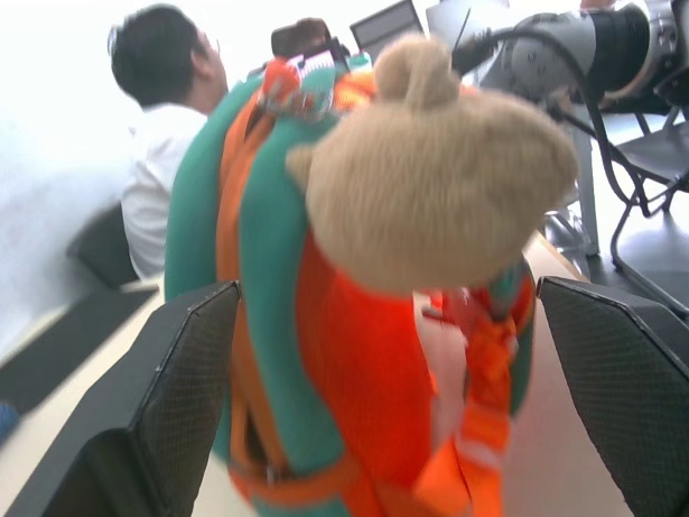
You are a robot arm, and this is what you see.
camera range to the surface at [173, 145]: 871 millimetres
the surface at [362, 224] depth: 120 millimetres
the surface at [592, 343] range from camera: 84 millimetres
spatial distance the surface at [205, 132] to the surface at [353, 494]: 145 millimetres
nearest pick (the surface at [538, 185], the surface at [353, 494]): the surface at [538, 185]
